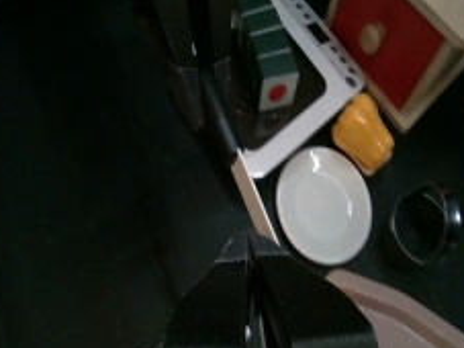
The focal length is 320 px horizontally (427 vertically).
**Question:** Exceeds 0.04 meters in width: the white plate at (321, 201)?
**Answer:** Yep

